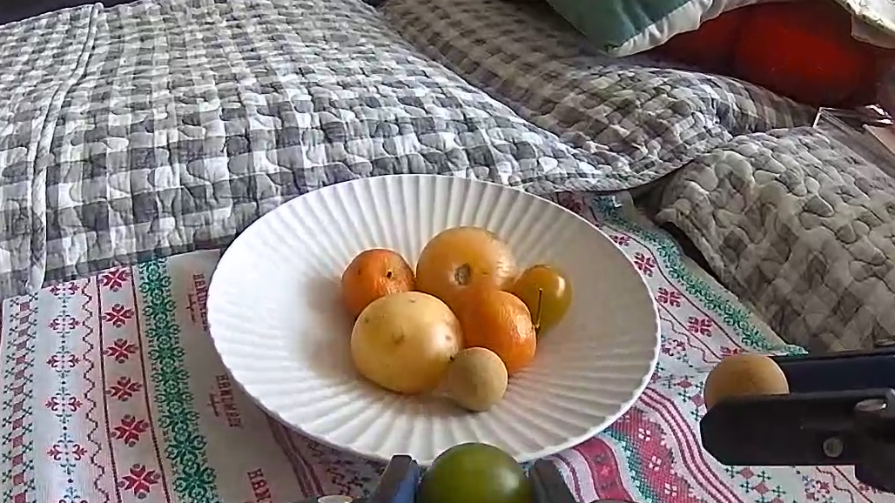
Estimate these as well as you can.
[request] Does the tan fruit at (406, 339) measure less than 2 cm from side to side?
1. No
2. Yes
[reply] 1
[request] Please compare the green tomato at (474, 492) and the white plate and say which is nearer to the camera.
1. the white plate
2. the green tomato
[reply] 2
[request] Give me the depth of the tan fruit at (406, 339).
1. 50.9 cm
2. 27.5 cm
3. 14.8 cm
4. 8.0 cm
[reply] 2
